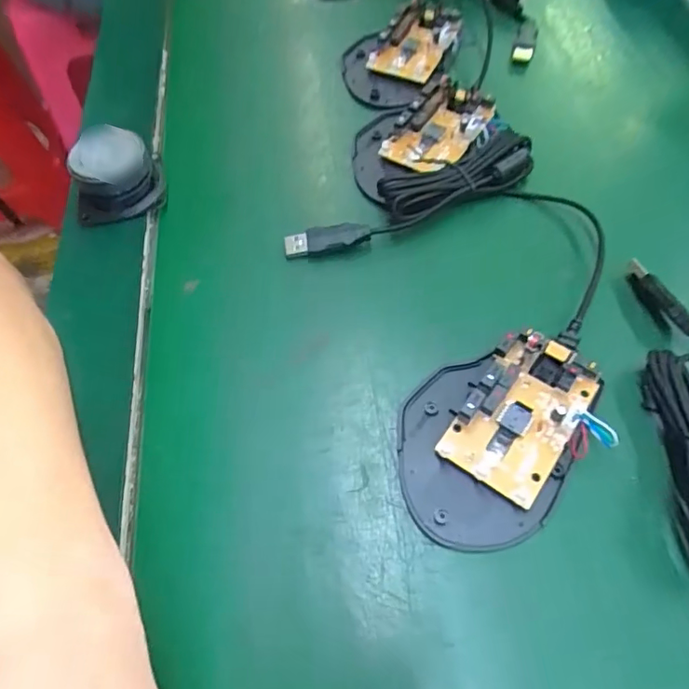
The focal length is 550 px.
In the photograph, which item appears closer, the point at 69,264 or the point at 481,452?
the point at 481,452

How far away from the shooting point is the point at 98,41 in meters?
0.90

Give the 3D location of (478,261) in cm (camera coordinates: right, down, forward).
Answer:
(8.2, -5.1, 33.8)

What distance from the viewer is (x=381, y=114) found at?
0.36 metres

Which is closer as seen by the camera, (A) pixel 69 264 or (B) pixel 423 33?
(A) pixel 69 264

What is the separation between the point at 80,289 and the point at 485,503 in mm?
271

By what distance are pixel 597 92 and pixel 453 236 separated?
166mm

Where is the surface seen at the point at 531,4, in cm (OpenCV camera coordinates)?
(13.7, -24.9, 40.2)

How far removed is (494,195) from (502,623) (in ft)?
0.72

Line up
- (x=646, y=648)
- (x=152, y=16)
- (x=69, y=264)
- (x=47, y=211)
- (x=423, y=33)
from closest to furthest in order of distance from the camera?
(x=646, y=648)
(x=69, y=264)
(x=423, y=33)
(x=152, y=16)
(x=47, y=211)

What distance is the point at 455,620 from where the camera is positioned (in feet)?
0.68

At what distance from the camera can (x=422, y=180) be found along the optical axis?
0.30m

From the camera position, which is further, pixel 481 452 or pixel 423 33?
pixel 423 33

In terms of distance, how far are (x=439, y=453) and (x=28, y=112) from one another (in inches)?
49.26

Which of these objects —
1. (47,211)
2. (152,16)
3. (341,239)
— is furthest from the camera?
(47,211)

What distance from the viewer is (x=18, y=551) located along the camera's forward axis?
15.5cm

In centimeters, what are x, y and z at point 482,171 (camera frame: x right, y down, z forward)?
(7.7, -9.7, 30.7)

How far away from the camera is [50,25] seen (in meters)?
0.92

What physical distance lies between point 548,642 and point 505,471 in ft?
0.21

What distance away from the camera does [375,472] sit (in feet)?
0.78

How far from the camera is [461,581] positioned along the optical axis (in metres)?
0.21

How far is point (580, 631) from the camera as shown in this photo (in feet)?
0.67

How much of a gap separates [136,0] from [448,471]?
2.534 ft
